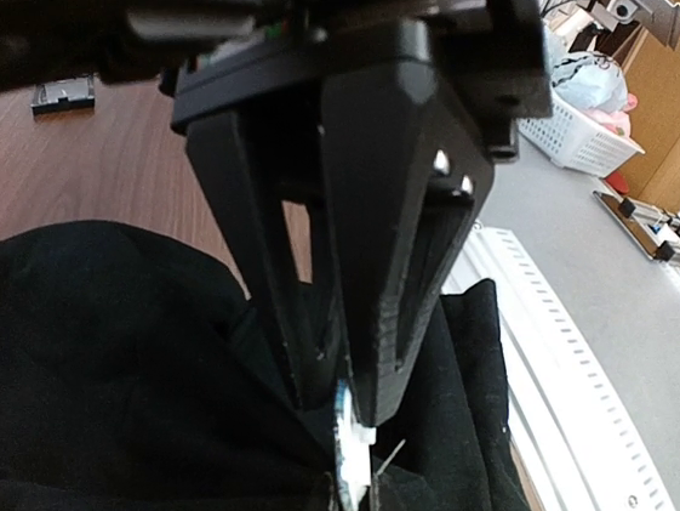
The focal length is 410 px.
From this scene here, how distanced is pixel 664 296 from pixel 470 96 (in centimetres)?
53.2

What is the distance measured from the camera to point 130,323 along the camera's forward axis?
168 mm

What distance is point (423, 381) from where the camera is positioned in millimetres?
181

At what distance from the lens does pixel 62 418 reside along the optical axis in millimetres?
141

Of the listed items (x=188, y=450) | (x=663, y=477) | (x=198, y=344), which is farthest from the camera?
(x=663, y=477)

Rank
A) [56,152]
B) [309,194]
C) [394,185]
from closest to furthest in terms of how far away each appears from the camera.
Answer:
[394,185]
[309,194]
[56,152]

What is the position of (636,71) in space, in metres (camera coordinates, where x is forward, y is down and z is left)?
(2.053, -1.272, -1.964)

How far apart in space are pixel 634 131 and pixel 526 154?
2313mm

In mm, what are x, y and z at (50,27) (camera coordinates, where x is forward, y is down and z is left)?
(33, -26, 32)

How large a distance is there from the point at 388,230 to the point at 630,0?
859mm

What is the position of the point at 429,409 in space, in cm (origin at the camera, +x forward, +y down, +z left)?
(17.1, 6.9, -4.0)

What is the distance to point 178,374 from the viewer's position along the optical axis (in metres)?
0.163

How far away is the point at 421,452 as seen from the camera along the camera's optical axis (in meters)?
0.162

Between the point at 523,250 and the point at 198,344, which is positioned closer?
the point at 198,344

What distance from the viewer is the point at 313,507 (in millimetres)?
72

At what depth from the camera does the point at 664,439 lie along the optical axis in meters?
0.241

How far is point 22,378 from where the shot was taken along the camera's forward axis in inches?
5.60

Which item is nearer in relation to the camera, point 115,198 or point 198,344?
point 198,344

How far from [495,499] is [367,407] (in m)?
0.123

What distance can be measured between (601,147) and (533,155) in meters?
0.136

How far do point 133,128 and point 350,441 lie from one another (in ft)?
1.212

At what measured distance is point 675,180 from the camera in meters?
1.893

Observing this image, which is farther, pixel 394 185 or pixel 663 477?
pixel 663 477
